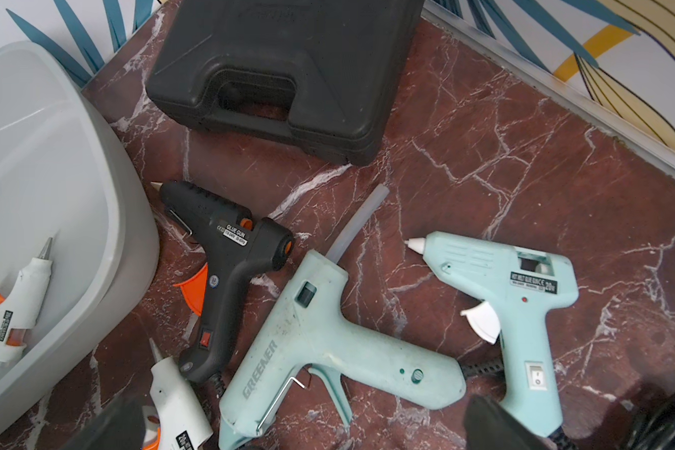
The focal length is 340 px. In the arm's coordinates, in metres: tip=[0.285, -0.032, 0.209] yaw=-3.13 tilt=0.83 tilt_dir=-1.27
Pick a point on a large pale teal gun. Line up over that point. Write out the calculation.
Large pale teal gun: at (307, 333)
Spot straight below the gripper: (372, 370)
Error right in the image: about -0.047 m
Error up in the image: about 0.024 m
Image right, in the arm's axes = (cos(yaw), sin(yaw)) = (cos(-3.13), sin(-3.13)) = (-1.000, -0.012)
Image up, in the arm's axes = (-sin(yaw), cos(yaw)) = (0.012, -1.000)
Move = error right * image right + error up * image up = -0.047 * (-1.000, -0.012) + 0.024 * (0.012, -1.000) = (0.047, -0.023) m
Target = tip + move = (0.285, -0.032) + (0.047, -0.023) = (0.332, -0.055) m
Distance to move = sqrt(0.047^2 + (-0.023)^2) = 0.052 m
Lined up before the move (within 0.02 m)? 0.052 >= 0.02, so no
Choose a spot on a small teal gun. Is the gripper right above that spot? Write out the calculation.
Small teal gun: at (523, 281)
Spot straight below the gripper: (372, 370)
Error right in the image: about 0.107 m
Error up in the image: about 0.057 m
Image right, in the arm's axes = (cos(yaw), sin(yaw)) = (cos(-3.13), sin(-3.13)) = (-1.000, -0.012)
Image up, in the arm's axes = (-sin(yaw), cos(yaw)) = (0.012, -1.000)
Move = error right * image right + error up * image up = 0.107 * (-1.000, -0.012) + 0.057 * (0.012, -1.000) = (-0.106, -0.058) m
Target = tip + move = (0.285, -0.032) + (-0.106, -0.058) = (0.179, -0.090) m
Distance to move = sqrt((-0.106)^2 + (-0.058)^2) = 0.121 m
Lined up (within 0.02 m)? 0.121 >= 0.02, so no
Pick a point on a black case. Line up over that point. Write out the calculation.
Black case: at (294, 26)
Spot straight below the gripper: (372, 370)
Error right in the image: about -0.046 m
Error up in the image: about 0.261 m
Image right, in the arm's axes = (cos(yaw), sin(yaw)) = (cos(-3.13), sin(-3.13)) = (-1.000, -0.012)
Image up, in the arm's axes = (-sin(yaw), cos(yaw)) = (0.012, -1.000)
Move = error right * image right + error up * image up = -0.046 * (-1.000, -0.012) + 0.261 * (0.012, -1.000) = (0.049, -0.260) m
Target = tip + move = (0.285, -0.032) + (0.049, -0.260) = (0.334, -0.292) m
Distance to move = sqrt(0.049^2 + (-0.260)^2) = 0.265 m
Lined up before the move (within 0.02 m)? 0.265 >= 0.02, so no
